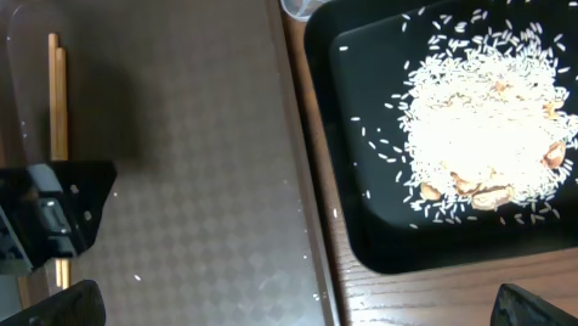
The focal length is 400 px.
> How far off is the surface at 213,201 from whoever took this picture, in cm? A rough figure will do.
About 33 cm.
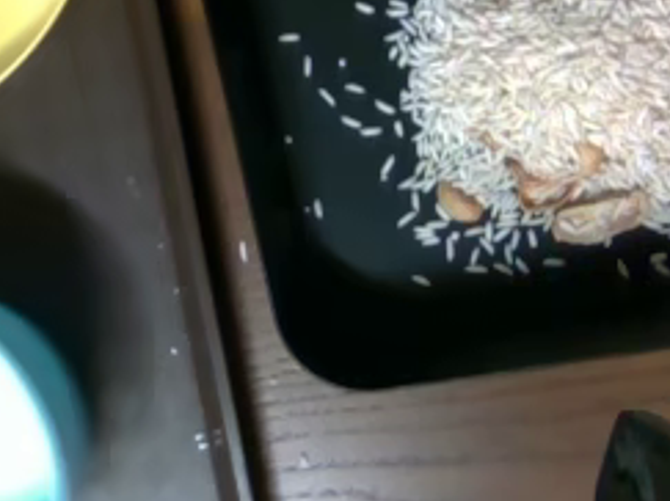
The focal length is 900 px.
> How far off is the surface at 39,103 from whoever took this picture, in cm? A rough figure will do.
About 30 cm.
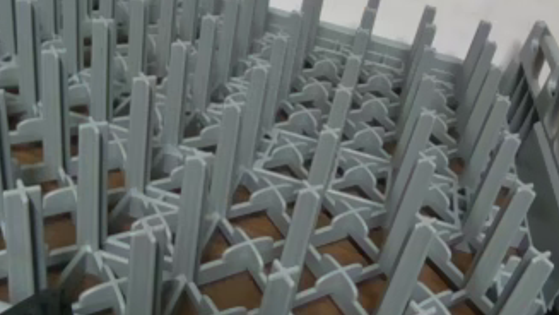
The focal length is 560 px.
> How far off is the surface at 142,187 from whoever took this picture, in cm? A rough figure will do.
About 34 cm.
